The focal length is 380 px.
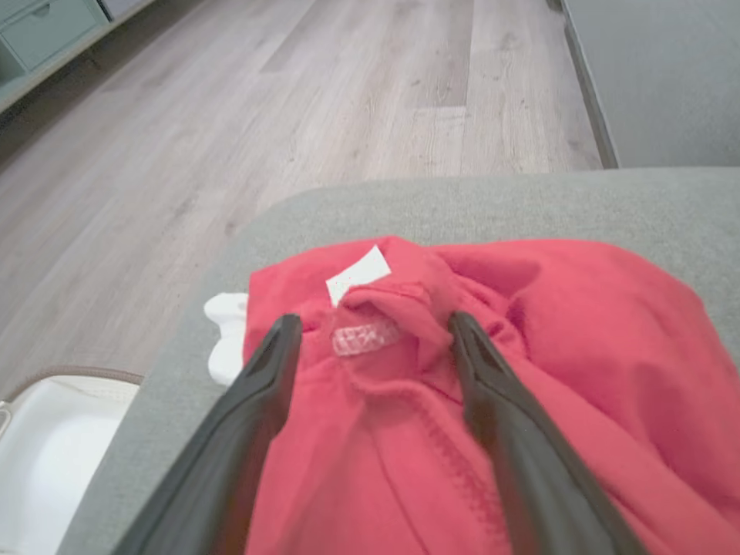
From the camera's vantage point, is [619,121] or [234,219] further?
[234,219]

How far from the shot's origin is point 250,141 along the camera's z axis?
1.063 m

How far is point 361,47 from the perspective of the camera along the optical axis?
1.337m

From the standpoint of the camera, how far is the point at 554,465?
0.203 ft

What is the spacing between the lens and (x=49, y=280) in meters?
0.844

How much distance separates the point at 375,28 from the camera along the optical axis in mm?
1420

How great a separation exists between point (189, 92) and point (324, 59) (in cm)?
49.1

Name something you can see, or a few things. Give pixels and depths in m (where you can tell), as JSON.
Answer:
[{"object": "white basket", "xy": [34, 462], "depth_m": 0.467}, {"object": "white label", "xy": [359, 273]}, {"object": "wood floor", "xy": [265, 116], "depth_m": 1.138}]

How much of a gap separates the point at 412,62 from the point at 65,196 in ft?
3.623

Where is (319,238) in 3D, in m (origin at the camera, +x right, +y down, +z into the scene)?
(-0.034, -0.026, 0.256)

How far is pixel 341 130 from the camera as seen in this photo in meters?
1.020

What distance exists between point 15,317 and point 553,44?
157.1cm

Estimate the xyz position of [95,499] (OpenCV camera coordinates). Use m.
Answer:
(-0.130, 0.105, 0.169)

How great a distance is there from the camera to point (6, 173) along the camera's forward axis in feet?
4.051

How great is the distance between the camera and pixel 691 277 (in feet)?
0.562

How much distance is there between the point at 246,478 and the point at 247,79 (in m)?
1.508

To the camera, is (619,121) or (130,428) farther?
(619,121)

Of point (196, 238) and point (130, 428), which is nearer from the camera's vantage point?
point (130, 428)
